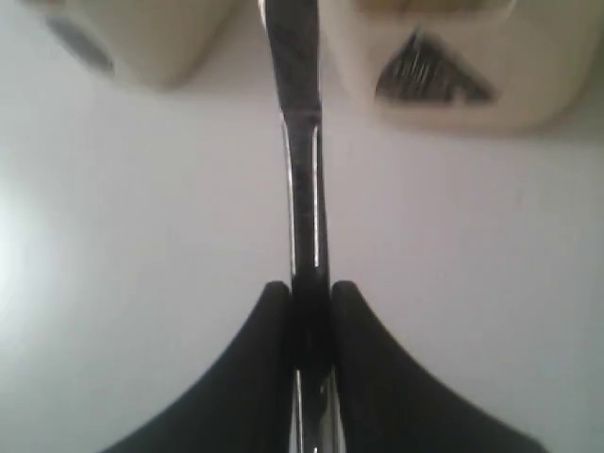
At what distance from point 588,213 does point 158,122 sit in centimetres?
36.6

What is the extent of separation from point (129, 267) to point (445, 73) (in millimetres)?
272

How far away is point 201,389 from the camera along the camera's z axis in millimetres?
79

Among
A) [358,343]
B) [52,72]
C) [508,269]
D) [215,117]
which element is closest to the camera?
[358,343]

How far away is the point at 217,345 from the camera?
12.25 inches

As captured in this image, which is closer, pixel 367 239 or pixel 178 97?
pixel 367 239

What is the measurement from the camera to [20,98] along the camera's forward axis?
552 mm

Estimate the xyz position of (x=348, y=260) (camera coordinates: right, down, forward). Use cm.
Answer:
(3.2, 3.7, 31.7)

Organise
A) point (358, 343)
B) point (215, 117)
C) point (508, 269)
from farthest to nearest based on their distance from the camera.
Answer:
1. point (215, 117)
2. point (508, 269)
3. point (358, 343)

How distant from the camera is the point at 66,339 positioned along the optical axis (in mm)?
353

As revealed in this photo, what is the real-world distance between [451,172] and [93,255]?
0.957 feet

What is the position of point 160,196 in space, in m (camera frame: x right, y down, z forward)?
(-0.121, -0.008, 0.402)

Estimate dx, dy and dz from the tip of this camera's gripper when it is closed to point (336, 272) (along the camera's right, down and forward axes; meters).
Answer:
(0.024, 0.013, 0.195)

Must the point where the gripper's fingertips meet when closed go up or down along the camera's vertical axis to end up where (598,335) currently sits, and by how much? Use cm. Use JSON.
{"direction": "down", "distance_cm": 3.7}

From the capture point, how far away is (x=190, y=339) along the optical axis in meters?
0.321

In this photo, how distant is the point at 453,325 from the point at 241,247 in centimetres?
15.8

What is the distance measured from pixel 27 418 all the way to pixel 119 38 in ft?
0.941

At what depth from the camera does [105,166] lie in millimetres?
442

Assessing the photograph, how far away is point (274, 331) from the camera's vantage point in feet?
0.309

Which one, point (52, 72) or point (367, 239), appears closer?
point (367, 239)

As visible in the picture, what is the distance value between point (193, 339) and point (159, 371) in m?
0.030

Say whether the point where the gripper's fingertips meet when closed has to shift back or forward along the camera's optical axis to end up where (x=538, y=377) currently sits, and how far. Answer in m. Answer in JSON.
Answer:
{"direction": "forward", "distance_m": 0.127}

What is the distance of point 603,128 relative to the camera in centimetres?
30.9

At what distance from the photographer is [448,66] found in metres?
0.258

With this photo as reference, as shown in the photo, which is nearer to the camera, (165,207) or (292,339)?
(292,339)

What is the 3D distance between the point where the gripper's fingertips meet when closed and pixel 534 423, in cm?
18.3

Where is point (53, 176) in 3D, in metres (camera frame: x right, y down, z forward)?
(-0.242, -0.028, 0.458)
